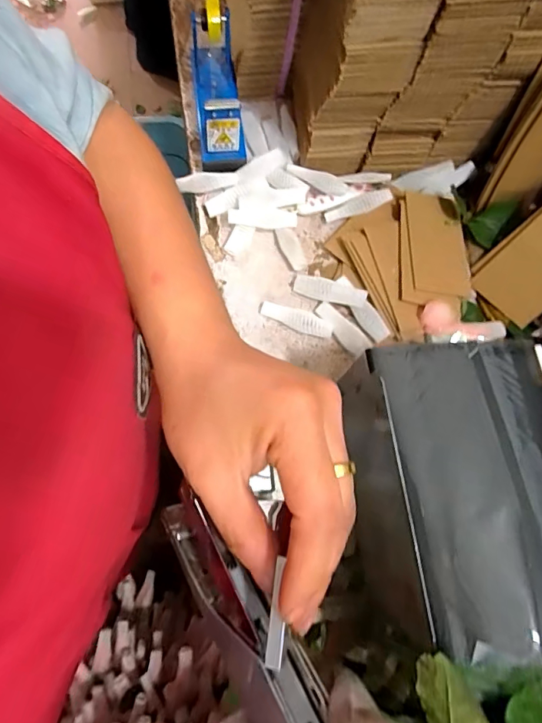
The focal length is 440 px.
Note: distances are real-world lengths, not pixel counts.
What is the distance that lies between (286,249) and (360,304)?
119 millimetres

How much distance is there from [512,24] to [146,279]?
1.497 ft

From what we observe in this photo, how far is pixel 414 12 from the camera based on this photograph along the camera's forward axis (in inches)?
15.02

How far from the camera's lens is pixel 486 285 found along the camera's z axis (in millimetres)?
568

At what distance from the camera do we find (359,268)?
55.6cm

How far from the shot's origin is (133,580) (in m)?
0.932

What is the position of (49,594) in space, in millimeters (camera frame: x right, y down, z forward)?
(-80, 82, 168)

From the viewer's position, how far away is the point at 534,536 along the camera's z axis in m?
0.333

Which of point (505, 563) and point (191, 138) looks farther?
point (191, 138)

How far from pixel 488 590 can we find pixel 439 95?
1.574ft

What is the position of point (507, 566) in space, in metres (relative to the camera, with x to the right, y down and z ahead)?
(0.159, 0.134, 0.335)

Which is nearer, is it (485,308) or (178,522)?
(178,522)

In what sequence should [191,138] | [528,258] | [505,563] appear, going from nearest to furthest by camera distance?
[505,563]
[528,258]
[191,138]

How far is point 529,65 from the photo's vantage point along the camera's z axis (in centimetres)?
44.9

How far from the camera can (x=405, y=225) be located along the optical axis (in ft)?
1.870

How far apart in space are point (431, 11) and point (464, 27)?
42mm

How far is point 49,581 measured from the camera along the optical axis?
166 mm

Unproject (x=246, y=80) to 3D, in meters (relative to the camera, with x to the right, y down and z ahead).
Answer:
(-0.037, -0.419, 0.601)

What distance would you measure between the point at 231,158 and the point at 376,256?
0.775 feet

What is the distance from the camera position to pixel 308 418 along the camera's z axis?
168 millimetres

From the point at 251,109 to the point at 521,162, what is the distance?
378 mm

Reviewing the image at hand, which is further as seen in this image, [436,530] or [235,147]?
[235,147]

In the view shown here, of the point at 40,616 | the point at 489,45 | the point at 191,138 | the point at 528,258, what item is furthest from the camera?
the point at 191,138
